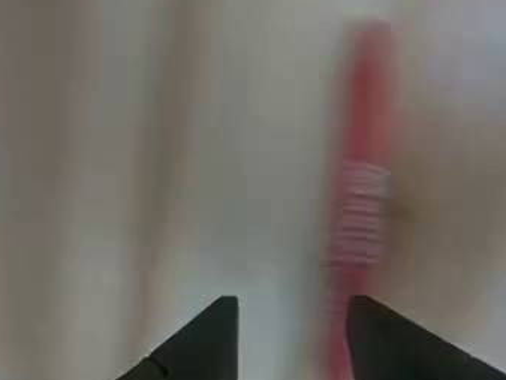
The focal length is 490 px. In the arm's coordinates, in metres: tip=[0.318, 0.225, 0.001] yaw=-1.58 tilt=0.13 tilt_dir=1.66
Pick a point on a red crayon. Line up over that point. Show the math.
Red crayon: at (357, 259)
Spot straight below the gripper: (295, 289)
Offset right in the image ~ 0.014 m
Offset up in the image ~ 0.008 m
Image right, in the arm's axes = (cos(yaw), sin(yaw)) = (cos(-1.58), sin(-1.58)) = (-0.009, -1.000)
Image up, in the arm's axes = (-sin(yaw), cos(yaw)) = (1.000, -0.009)
Move = offset right * image right + offset up * image up = 0.014 * (-0.009, -1.000) + 0.008 * (1.000, -0.009) = (0.008, -0.014) m
New position = tip + move = (0.318, 0.225) + (0.008, -0.014) = (0.326, 0.211) m
Length of the move = sqrt(0.008**2 + (-0.014)**2) = 0.016 m
Lined up already (within 0.02 m)? 0.016 < 0.02, so yes
